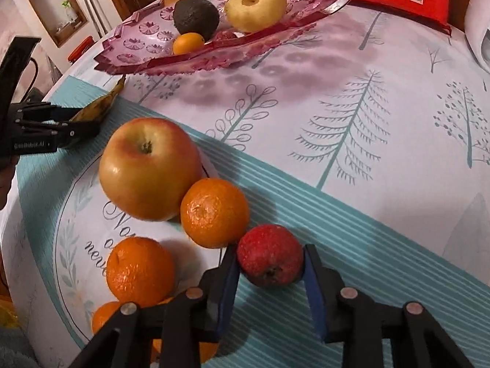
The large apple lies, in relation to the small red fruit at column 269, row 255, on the left side of it in the image.
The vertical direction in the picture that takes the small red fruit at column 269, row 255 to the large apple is up.
